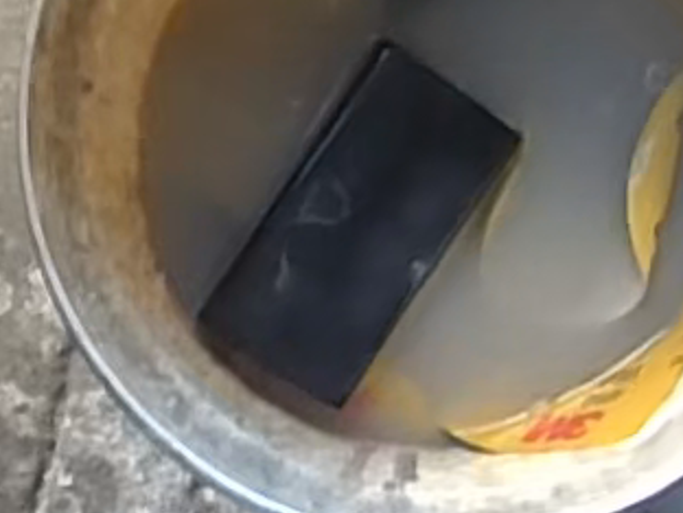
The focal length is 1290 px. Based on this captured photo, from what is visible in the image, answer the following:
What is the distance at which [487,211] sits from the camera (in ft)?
1.701

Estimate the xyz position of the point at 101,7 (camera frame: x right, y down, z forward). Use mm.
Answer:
(-81, -84, 446)

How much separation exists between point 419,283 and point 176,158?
10.8 centimetres

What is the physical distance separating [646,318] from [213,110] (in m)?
0.193

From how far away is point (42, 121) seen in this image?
418 millimetres

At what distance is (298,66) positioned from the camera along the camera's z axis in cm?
52.2

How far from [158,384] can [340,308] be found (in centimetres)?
9.7

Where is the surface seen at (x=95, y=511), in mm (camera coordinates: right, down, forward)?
(-125, 130, 656)

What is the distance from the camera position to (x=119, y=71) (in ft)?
1.582

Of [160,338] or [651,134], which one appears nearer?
[160,338]

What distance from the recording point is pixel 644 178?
518 millimetres

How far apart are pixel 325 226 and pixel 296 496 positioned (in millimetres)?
124

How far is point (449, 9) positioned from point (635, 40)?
7.6 centimetres

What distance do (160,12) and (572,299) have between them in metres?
0.198

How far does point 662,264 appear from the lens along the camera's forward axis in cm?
51.7

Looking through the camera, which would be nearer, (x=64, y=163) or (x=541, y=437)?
(x=64, y=163)

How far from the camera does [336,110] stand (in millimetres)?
511

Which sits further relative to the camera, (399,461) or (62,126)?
(399,461)

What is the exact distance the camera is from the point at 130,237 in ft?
1.611

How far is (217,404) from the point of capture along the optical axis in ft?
1.512

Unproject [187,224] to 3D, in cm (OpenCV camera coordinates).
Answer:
(-6.0, -1.2, 50.8)
